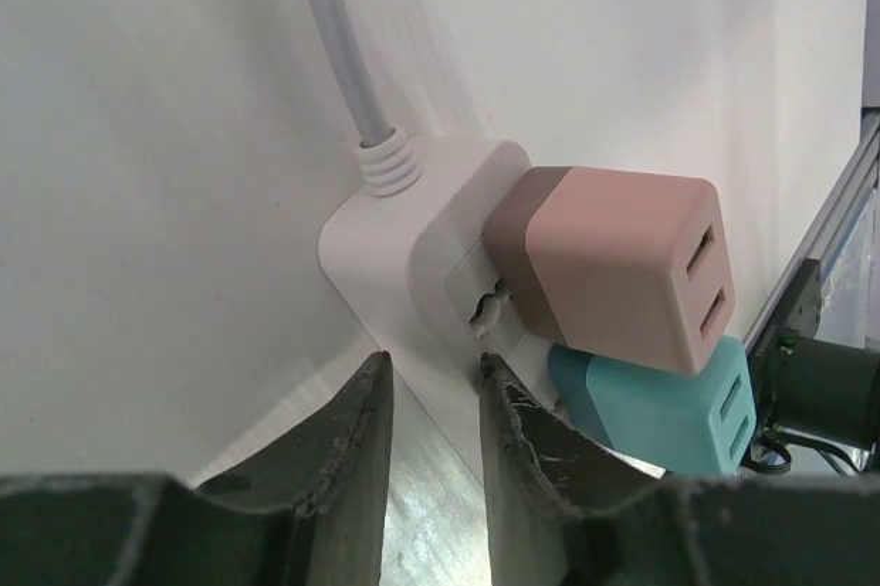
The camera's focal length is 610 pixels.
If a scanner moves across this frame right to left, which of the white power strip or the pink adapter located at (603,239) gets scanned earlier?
the pink adapter
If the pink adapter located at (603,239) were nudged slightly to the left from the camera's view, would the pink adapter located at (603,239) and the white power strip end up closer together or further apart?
closer together
